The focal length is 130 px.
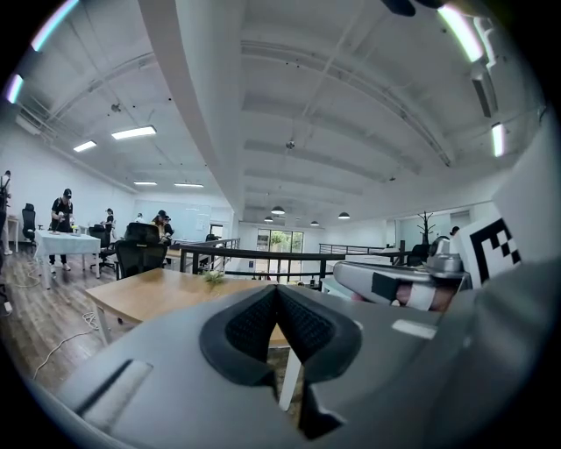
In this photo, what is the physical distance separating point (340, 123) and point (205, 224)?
6.00 metres

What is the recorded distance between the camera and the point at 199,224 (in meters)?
5.26

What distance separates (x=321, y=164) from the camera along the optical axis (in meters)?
4.34

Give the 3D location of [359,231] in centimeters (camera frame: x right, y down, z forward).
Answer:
(412.0, 46.6, 615.9)

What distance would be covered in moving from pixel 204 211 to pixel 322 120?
5.52 metres

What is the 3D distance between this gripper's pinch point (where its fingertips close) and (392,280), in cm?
9.2

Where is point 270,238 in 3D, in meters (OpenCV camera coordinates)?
(-0.437, 0.802, 6.527)

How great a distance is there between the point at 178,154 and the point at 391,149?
6878mm

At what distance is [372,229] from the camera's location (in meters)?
5.78

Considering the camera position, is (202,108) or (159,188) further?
(159,188)

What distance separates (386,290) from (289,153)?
172.74 inches

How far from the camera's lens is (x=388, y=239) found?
5520 millimetres

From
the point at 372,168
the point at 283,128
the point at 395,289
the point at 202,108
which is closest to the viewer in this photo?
the point at 395,289

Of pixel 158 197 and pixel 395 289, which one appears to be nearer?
pixel 395 289

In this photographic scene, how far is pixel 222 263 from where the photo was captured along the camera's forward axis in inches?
140.93

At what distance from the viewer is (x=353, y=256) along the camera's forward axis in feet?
4.74

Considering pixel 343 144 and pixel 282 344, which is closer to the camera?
pixel 282 344

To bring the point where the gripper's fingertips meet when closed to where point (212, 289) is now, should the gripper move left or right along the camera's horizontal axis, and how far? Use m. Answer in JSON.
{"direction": "left", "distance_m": 0.499}

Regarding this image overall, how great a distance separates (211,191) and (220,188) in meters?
3.45

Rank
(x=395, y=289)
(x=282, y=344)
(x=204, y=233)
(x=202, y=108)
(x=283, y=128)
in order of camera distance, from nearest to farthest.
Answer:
(x=395, y=289)
(x=282, y=344)
(x=202, y=108)
(x=283, y=128)
(x=204, y=233)

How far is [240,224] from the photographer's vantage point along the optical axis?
653.4 centimetres

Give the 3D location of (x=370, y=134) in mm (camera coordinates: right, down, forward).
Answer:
(2334, -2266, 2625)

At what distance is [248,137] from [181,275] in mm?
3678

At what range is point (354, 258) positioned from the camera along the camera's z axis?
1.40 m

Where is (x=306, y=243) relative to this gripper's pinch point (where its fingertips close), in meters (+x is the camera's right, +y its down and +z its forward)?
(1.491, 1.081, 7.068)

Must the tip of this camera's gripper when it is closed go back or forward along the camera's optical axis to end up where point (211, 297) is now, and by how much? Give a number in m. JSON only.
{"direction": "forward", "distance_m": 0.624}

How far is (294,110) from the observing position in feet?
7.65
